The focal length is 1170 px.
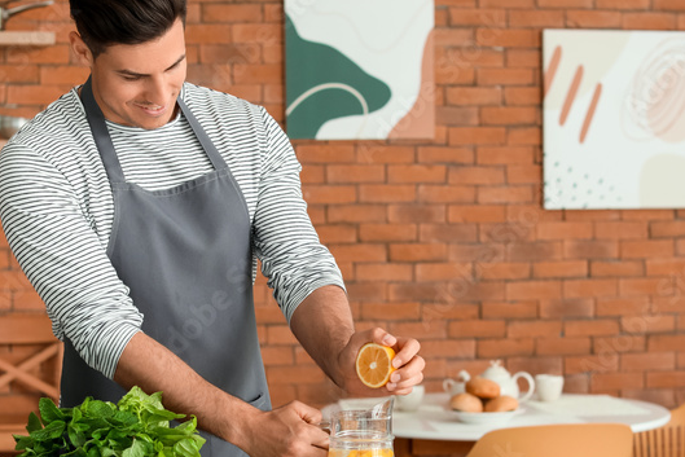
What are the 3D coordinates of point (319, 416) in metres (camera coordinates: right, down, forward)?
(-0.03, 0.25, 1.54)

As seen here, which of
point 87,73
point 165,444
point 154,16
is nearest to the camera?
point 165,444

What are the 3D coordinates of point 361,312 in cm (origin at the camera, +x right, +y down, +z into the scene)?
(8, 33, 452)

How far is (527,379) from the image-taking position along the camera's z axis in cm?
432

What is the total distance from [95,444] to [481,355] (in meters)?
3.30

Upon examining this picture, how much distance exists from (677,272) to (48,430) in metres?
3.72

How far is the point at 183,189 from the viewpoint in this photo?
77.9 inches

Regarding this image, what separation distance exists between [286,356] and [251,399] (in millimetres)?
2455

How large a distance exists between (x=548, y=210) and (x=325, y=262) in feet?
9.20

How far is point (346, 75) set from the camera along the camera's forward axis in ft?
14.8

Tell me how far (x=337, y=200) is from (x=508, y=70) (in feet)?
2.78

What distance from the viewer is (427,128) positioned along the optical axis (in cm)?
457

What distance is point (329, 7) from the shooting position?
448 cm

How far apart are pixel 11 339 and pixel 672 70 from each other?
109 inches

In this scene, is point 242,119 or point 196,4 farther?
point 196,4

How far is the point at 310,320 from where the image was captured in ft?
6.29

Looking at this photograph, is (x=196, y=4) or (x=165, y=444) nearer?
(x=165, y=444)

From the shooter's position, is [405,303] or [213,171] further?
[405,303]

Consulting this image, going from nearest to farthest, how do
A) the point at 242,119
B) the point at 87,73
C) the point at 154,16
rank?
the point at 154,16 < the point at 242,119 < the point at 87,73

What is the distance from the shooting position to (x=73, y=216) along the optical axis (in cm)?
182

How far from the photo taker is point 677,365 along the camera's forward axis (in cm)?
474

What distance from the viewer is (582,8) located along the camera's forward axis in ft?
15.3

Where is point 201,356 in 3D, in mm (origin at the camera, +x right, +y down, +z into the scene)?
(-240, 218, 1987)
